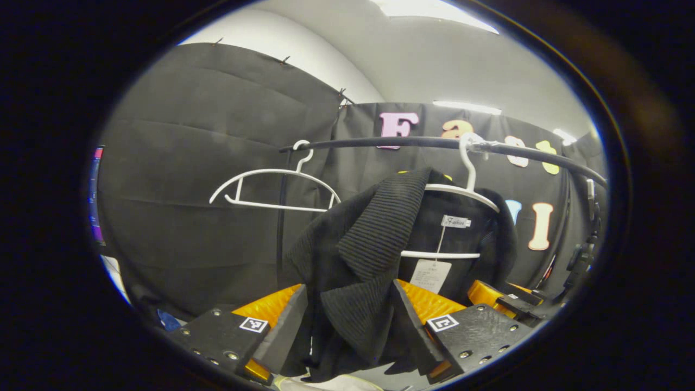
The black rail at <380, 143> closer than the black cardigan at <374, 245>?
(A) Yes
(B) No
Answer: B
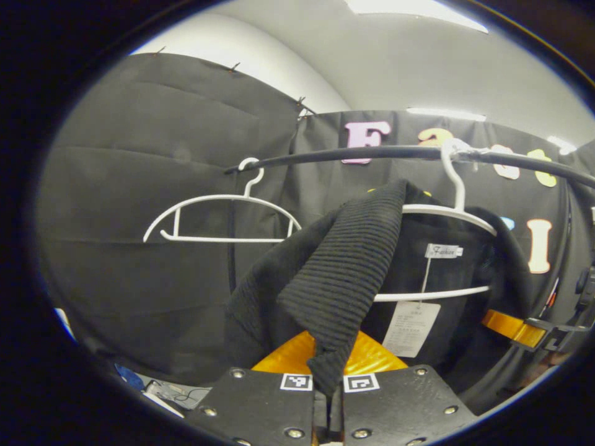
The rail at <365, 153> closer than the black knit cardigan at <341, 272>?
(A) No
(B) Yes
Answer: A
